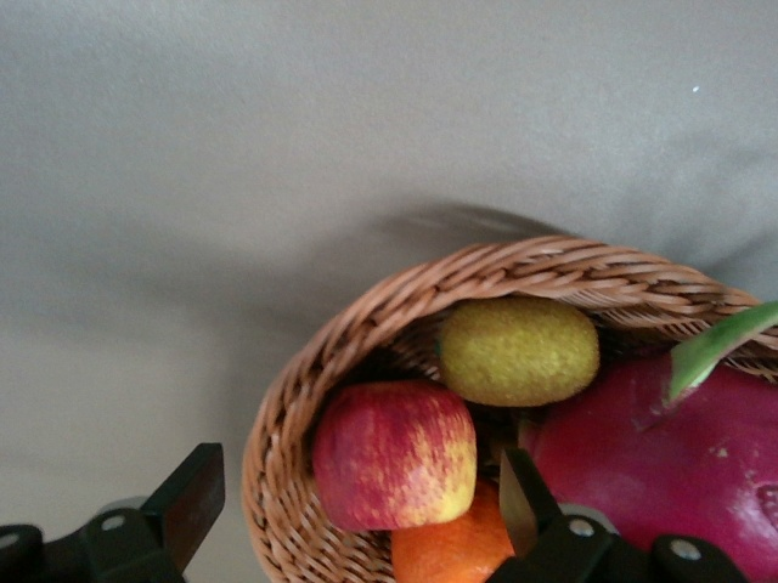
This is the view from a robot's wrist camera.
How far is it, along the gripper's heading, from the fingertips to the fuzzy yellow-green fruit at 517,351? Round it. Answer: About 0.02 m
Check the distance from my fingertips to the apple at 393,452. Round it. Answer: About 0.02 m
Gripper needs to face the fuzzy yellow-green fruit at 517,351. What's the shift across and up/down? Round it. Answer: 0.06 m right / 0.04 m up
